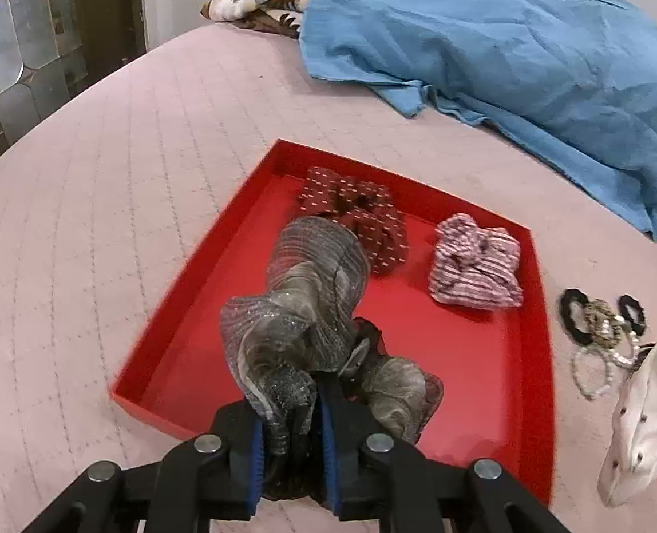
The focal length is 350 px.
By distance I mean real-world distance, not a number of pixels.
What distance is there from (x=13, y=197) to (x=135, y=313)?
0.761ft

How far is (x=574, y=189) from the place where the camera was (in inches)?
17.53

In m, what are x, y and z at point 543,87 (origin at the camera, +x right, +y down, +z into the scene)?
(0.342, -0.281, 0.424)

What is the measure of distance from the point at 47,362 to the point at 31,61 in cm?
80.0

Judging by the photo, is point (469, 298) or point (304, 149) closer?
point (469, 298)

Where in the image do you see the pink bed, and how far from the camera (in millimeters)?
(69, 243), 224 millimeters

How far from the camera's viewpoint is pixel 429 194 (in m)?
0.284

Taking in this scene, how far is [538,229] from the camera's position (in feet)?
1.142

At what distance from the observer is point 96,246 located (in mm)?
227

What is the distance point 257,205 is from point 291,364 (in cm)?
19.7

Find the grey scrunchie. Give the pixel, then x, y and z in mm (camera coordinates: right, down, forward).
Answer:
[309,312], at (-5, 13, 102)

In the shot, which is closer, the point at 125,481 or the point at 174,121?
the point at 125,481

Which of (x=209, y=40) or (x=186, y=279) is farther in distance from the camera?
(x=209, y=40)

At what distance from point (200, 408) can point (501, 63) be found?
574 mm

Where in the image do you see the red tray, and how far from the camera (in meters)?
(535, 335), 0.220 meters

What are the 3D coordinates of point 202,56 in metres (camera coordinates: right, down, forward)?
(-0.198, -0.351, 0.480)

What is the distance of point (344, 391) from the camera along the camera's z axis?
10.6 cm

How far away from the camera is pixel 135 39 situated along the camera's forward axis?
2.513 feet

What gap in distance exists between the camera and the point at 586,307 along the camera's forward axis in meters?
0.270

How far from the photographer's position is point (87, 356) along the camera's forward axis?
173 mm
